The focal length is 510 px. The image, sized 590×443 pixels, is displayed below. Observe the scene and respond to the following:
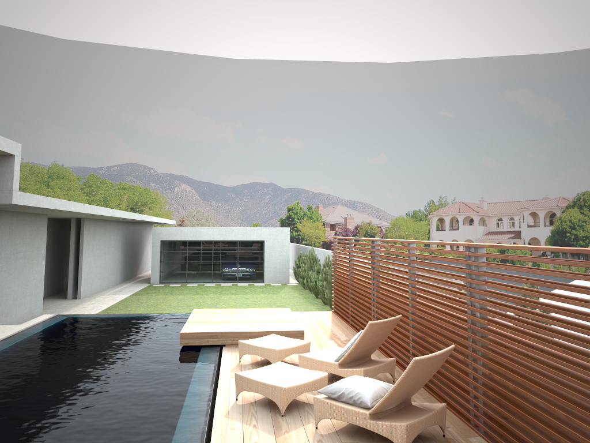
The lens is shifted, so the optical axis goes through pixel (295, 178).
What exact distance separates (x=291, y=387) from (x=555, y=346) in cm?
265

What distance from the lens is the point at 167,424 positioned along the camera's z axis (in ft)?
16.1

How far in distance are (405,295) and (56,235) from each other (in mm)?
17168

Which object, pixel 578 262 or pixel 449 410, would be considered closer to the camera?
pixel 578 262

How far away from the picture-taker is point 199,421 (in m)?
4.97

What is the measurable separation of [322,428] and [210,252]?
21.1m

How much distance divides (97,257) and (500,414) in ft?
62.9

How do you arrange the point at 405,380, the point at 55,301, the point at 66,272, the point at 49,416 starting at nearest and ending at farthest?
1. the point at 405,380
2. the point at 49,416
3. the point at 55,301
4. the point at 66,272

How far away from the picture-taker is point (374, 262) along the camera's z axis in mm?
8418

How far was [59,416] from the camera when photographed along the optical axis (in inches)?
201

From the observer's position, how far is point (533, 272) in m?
3.83

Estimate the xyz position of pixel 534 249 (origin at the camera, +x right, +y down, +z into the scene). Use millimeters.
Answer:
(1801, 530, 3822)

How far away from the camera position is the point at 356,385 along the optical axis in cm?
470

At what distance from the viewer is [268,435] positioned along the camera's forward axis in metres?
4.63

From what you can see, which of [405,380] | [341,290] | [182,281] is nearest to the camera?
[405,380]

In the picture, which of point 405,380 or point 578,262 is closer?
point 578,262

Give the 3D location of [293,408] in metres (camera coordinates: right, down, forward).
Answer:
(-0.02, 2.41, 5.36)

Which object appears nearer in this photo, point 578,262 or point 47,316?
point 578,262

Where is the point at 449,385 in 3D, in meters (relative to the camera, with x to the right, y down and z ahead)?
(1.61, 2.15, 5.31)

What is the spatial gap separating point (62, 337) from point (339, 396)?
6.17 meters

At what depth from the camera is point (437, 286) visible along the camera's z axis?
5819mm

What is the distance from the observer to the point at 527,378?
3.97 m

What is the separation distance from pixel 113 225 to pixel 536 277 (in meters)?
28.3
